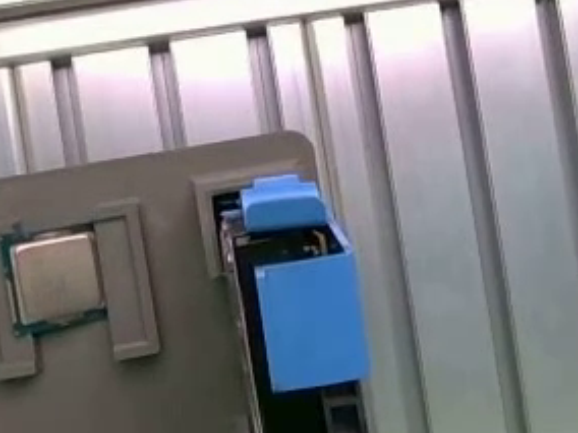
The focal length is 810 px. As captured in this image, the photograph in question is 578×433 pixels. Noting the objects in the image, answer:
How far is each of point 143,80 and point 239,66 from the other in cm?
3.9

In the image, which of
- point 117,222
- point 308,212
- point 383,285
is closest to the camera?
point 308,212

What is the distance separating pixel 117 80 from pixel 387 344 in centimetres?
15.1

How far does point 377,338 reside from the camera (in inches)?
12.95

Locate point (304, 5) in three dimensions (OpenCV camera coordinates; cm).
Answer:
(0.6, -8.5, 31.9)

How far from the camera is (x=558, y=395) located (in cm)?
33.7

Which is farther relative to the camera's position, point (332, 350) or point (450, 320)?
point (450, 320)

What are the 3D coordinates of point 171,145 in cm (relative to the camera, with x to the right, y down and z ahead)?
(-4.7, -2.9, 31.9)

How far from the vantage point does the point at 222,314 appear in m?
0.316

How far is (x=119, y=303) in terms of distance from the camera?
0.306 m

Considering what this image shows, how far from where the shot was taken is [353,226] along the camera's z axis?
0.326m

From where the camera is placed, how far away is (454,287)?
330 mm

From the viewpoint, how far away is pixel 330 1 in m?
0.320

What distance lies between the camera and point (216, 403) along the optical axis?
31.8 centimetres

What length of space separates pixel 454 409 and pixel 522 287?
2.20 inches

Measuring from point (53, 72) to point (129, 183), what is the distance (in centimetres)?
5.6

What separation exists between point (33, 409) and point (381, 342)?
139 millimetres

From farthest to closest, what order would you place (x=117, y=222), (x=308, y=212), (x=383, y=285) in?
(x=383, y=285) → (x=117, y=222) → (x=308, y=212)

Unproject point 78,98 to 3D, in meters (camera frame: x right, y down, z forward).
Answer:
(-0.084, -0.047, 0.315)

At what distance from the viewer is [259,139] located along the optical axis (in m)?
0.316

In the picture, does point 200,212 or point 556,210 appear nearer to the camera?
point 200,212

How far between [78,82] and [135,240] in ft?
0.224

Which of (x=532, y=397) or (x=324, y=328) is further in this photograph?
(x=532, y=397)
